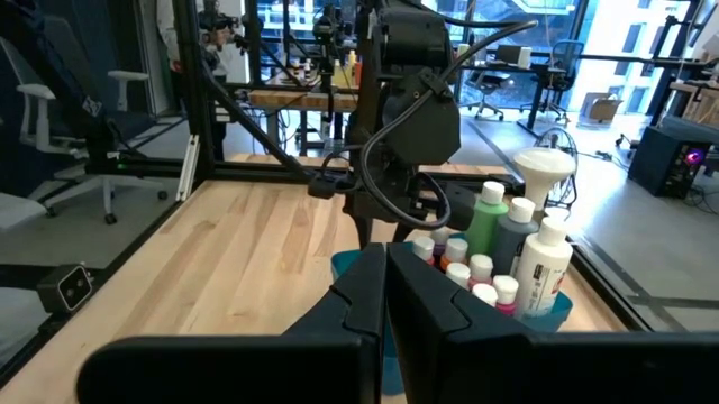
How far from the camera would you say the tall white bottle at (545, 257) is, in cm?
39.3 centimetres

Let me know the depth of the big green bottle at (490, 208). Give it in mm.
479 millimetres

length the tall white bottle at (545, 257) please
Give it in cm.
11.4 centimetres

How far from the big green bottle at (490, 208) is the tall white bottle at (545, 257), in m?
0.105 metres

